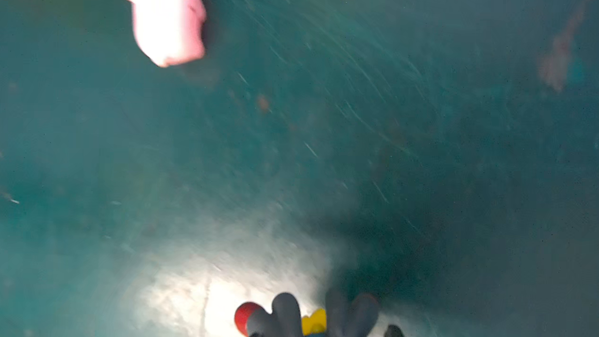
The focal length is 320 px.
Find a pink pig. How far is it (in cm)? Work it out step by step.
Position in the image: (170, 11)
Opposite edges: (133, 29), (201, 1)
Apparent span = √((201 − 133)² + (29 − 1)²) = 74 px
Actual span ≈ 3.6 cm
Distance = focal length × actual span / apparent span = 320 × 3.6 / 74 = 15.6 cm
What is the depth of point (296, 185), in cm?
16.1
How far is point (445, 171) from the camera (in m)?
0.147
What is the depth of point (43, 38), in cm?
19.7
